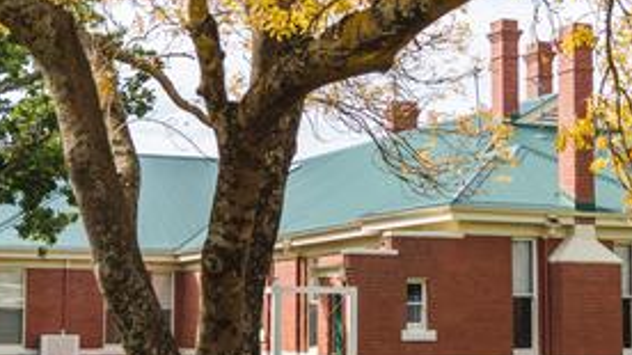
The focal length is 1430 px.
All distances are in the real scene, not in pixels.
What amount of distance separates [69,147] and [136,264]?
0.90 meters

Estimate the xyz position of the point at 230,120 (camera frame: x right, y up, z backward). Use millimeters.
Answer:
(-552, 370, -9228)

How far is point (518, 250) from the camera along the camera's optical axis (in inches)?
1067

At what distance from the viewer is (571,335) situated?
2677 cm

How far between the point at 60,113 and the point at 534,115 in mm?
22176

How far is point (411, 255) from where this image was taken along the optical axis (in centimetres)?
2569

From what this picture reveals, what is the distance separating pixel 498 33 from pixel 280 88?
72.0 feet

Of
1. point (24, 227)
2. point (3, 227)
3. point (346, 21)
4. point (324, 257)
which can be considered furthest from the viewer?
point (3, 227)

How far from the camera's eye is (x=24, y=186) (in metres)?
22.7

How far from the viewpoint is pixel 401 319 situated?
25631 millimetres

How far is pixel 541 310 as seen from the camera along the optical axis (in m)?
27.1

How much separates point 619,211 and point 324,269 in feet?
19.1

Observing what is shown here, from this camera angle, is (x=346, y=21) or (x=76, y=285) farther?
(x=76, y=285)

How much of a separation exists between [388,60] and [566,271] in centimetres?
1960

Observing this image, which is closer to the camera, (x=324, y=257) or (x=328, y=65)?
(x=328, y=65)

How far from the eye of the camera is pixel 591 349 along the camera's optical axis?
2694cm

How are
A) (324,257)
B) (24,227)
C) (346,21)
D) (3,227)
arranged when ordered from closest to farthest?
(346,21) → (24,227) → (324,257) → (3,227)

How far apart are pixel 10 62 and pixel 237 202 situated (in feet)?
45.2

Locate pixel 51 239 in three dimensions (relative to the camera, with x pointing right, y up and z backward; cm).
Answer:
(-434, -101, -2370)

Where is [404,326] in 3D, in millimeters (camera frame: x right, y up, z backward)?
(1590, -2678, -25711)

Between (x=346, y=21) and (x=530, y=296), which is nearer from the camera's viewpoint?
(x=346, y=21)

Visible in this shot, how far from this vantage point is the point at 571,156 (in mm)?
27381

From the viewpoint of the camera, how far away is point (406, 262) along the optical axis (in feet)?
84.2
